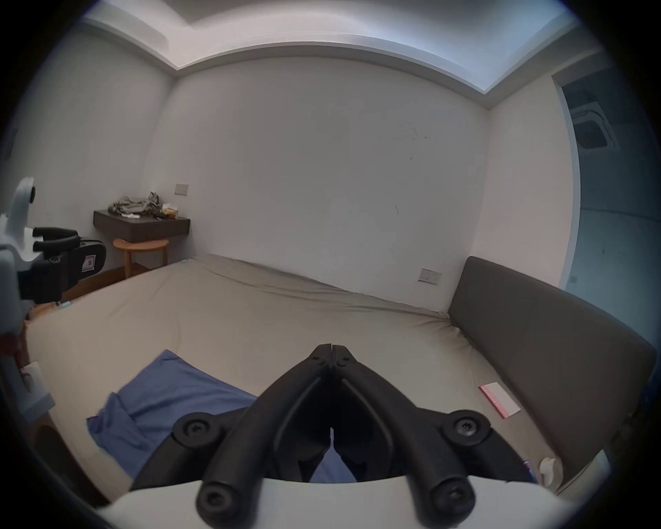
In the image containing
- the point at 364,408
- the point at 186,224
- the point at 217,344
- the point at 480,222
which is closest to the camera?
the point at 364,408

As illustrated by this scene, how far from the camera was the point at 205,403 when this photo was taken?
0.336 meters

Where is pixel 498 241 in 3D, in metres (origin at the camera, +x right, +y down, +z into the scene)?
(1.108, -0.158, 0.976)

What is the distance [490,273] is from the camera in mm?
955

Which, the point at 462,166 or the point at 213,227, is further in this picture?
the point at 213,227

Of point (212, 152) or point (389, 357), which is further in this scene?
point (212, 152)

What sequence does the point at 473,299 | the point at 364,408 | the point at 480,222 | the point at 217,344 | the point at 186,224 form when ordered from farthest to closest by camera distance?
the point at 186,224 → the point at 480,222 → the point at 473,299 → the point at 217,344 → the point at 364,408

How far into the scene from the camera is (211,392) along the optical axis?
0.378m

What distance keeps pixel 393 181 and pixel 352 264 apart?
65.0cm

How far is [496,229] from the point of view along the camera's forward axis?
99.9 cm

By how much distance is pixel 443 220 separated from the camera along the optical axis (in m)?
1.247

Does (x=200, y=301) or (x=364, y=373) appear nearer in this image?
(x=364, y=373)

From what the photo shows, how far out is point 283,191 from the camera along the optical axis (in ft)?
4.263

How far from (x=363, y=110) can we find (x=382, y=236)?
3.129ft

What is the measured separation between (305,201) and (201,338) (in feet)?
3.456

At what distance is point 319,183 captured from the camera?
126.9cm

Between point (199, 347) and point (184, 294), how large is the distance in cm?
39.5

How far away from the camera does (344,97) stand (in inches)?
43.63

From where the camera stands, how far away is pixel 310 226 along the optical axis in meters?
1.337

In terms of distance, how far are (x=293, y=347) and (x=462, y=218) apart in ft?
4.648

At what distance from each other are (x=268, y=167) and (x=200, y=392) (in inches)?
54.24

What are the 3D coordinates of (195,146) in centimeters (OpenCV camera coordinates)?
(-118.7, -104.5, 125.2)

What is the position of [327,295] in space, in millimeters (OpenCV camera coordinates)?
(-18, 192, 1226)
